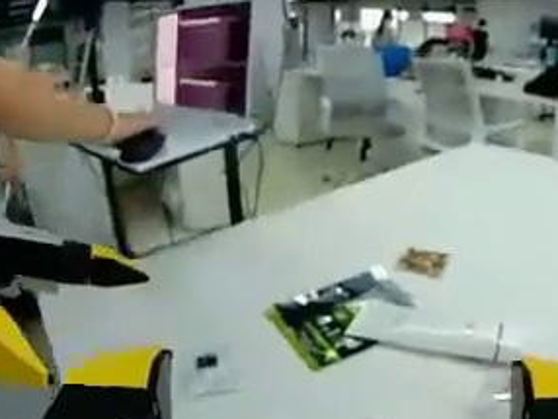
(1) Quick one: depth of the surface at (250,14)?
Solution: 67.5 centimetres
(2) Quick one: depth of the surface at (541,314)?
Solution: 39.5 centimetres
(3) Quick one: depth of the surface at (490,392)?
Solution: 31.2 centimetres
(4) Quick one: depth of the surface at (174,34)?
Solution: 83.8 centimetres
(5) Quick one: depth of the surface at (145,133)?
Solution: 66.8 centimetres
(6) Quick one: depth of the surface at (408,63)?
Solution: 278.6 centimetres
